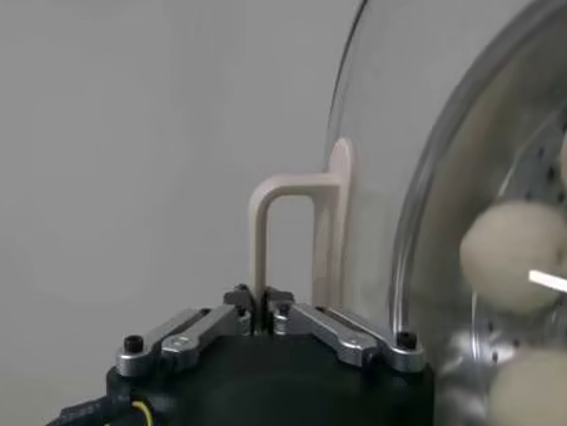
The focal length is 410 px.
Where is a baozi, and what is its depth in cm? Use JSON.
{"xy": [516, 257], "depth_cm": 26.4}
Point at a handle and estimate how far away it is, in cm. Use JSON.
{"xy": [293, 228], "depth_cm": 55.2}
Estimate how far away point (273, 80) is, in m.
0.521
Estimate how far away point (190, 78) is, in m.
0.528
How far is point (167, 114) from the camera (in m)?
0.538
